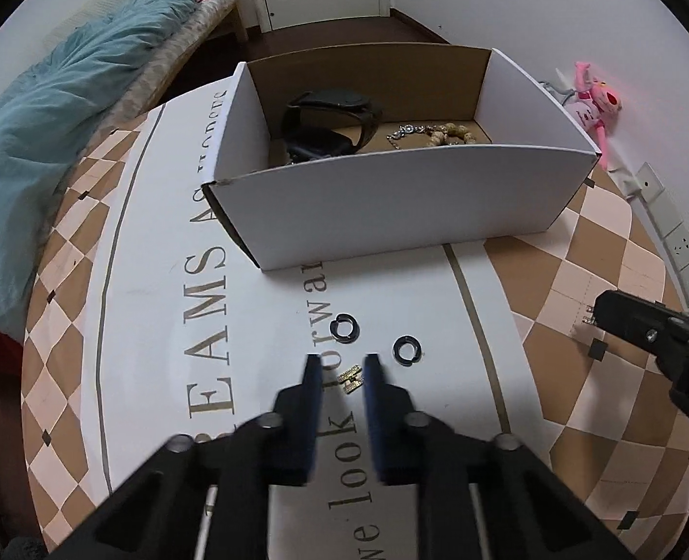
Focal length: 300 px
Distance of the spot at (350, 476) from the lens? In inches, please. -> 4.3 in, roughly.
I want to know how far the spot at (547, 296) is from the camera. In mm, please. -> Around 140 mm.
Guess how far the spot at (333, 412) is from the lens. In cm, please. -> I'd say 12.4 cm.
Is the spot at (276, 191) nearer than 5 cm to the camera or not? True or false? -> False
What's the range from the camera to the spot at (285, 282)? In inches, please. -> It's about 6.0 in away.
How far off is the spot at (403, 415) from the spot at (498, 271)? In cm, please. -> I'd say 10.4 cm.
